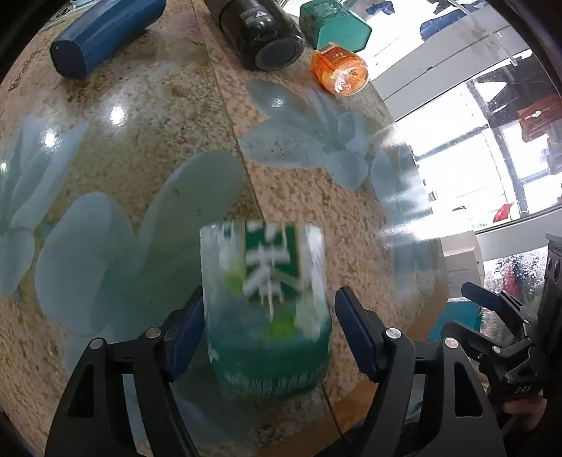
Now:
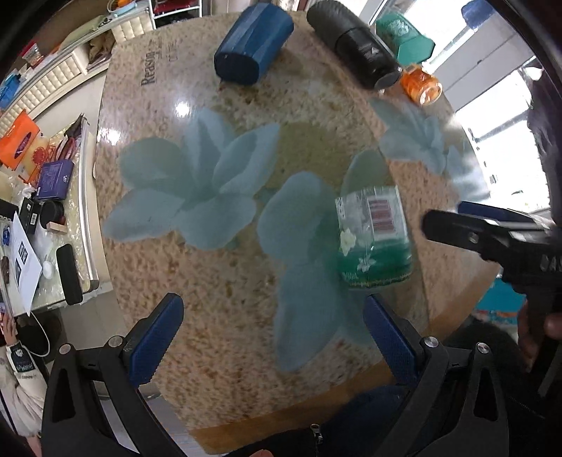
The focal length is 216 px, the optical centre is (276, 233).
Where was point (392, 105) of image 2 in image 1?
[287, 90]
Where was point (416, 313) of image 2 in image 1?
[303, 401]
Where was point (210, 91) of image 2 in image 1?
[46, 92]
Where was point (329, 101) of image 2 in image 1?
[175, 84]
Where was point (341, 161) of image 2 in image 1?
[157, 170]
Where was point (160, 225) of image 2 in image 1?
out of view
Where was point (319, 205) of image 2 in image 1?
[104, 245]
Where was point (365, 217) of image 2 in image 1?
moved
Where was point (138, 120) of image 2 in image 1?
out of view
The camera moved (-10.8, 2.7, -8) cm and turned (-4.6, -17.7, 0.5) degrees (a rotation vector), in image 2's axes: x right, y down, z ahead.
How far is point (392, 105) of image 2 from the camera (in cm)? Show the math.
Match in image 1: (287, 90)
Lens distortion: too large to triangulate
Estimated depth ≈ 24.9 cm
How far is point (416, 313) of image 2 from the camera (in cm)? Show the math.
Match in image 1: (303, 401)
Lens distortion: too large to triangulate
Estimated depth ≈ 21.2 cm
